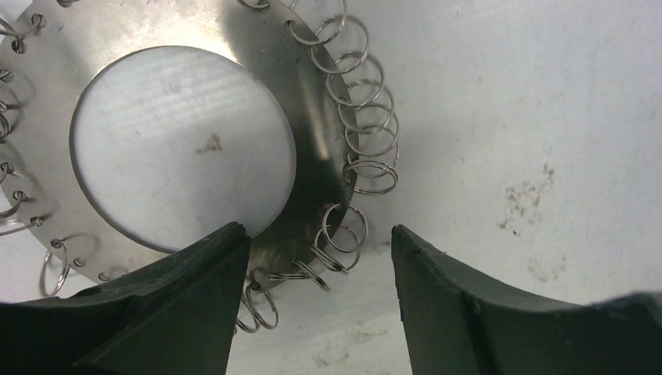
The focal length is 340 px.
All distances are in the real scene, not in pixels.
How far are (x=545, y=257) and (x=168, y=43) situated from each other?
0.207 meters

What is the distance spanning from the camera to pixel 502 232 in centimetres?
17.2

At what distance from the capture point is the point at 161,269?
92 millimetres

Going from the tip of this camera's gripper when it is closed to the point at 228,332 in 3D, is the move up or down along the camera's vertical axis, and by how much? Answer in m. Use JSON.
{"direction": "down", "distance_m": 0.034}

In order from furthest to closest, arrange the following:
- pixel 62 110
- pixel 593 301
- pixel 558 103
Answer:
pixel 593 301 > pixel 558 103 > pixel 62 110

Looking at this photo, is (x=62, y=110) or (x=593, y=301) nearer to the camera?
(x=62, y=110)

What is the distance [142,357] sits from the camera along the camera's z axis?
68mm

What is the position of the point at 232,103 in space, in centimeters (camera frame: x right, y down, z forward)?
(-3.8, -3.5, 13.2)

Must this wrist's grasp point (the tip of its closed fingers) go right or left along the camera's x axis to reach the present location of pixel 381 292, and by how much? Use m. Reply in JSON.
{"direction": "right", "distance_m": 0.032}

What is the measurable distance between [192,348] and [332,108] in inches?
3.84

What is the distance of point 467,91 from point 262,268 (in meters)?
0.121

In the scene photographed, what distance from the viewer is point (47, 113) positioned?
0.123m

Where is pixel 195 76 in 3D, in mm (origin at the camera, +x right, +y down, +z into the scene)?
(-50, -43, 127)

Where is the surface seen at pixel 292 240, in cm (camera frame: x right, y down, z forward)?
(-1.7, 2.2, 15.6)

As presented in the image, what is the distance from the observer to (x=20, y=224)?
135mm

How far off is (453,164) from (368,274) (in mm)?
67

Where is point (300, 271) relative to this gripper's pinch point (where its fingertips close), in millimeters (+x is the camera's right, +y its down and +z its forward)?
(-8, 21, 13)

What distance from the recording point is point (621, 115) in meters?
0.160

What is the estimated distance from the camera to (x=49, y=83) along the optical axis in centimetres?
12.0

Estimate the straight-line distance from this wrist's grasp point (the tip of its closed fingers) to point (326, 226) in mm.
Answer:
6

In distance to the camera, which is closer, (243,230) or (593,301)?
(243,230)

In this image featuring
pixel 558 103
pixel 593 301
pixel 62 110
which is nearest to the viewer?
pixel 62 110

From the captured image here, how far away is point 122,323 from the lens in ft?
0.201

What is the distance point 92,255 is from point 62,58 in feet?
0.261

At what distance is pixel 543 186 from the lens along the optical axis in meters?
0.167

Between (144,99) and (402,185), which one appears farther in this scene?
(402,185)
